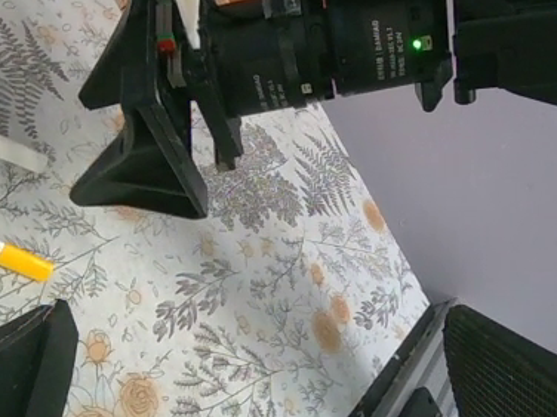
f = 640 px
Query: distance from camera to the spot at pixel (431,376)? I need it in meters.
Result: Somewhere near 0.661 m.
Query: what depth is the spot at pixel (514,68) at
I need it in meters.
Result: About 0.273 m.
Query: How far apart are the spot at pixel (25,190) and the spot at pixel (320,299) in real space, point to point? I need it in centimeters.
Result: Close to 28.4 cm.
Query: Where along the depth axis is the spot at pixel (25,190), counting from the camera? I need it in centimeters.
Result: It's about 36.7 cm away.
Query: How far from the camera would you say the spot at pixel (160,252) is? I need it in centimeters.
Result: The spot at pixel (160,252) sits about 43.2 cm away.
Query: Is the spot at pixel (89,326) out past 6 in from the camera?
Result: Yes.
